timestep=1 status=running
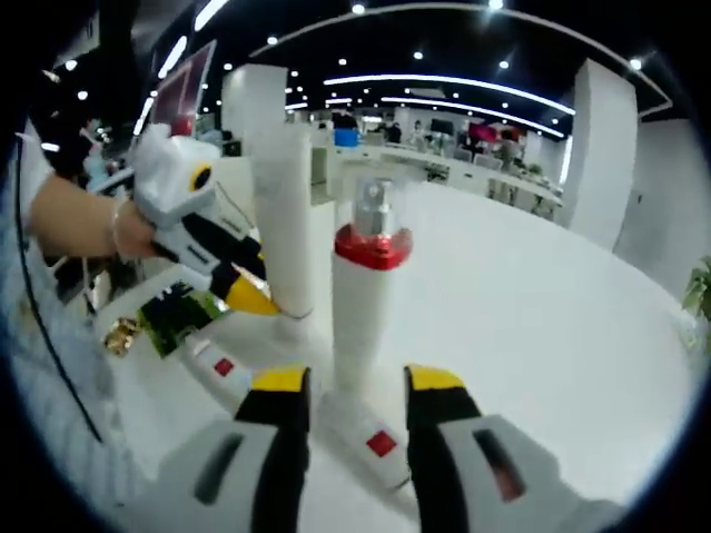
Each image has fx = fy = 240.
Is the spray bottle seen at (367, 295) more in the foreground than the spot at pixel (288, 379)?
no

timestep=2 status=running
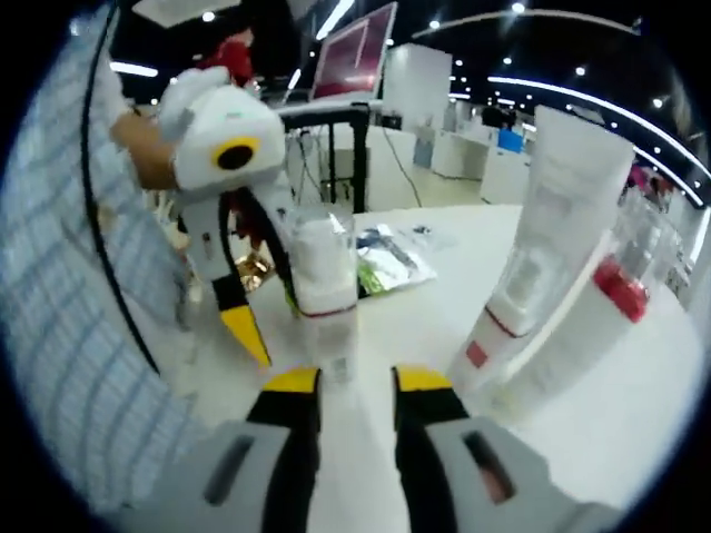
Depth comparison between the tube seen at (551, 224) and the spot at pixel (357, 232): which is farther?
the spot at pixel (357, 232)

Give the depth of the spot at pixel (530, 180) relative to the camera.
9.5 centimetres

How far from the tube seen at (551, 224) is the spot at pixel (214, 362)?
25.5 centimetres

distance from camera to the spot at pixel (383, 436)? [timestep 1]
12.1 centimetres

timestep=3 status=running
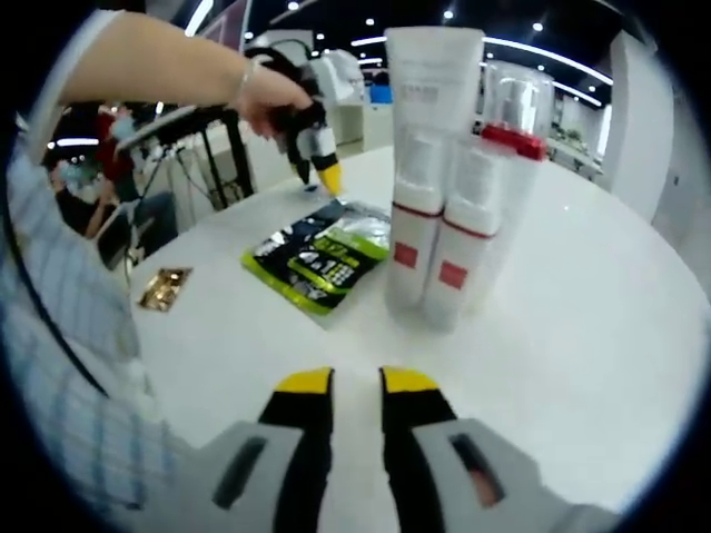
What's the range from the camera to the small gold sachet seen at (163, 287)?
19.6 centimetres

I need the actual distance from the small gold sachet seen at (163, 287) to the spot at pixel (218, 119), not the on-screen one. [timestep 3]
46.3 centimetres

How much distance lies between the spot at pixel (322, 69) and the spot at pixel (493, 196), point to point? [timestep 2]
238.7 centimetres

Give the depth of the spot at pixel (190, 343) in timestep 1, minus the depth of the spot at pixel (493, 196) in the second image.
-204.0 centimetres

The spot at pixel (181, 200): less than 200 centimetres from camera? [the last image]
yes

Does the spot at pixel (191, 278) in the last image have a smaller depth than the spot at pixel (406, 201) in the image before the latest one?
yes

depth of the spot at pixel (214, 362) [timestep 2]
16.4 centimetres

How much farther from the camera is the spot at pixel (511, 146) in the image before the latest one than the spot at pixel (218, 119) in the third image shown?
148.1 centimetres

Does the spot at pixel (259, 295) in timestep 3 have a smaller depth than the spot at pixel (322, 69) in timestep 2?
yes

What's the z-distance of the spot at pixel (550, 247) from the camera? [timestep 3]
21.9 centimetres

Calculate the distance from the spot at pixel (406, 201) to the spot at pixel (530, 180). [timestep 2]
204.1 centimetres

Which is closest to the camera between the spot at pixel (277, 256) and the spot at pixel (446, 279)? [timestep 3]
the spot at pixel (446, 279)

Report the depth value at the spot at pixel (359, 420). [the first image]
13.1 centimetres

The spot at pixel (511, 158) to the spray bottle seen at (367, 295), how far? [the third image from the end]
371.9 centimetres

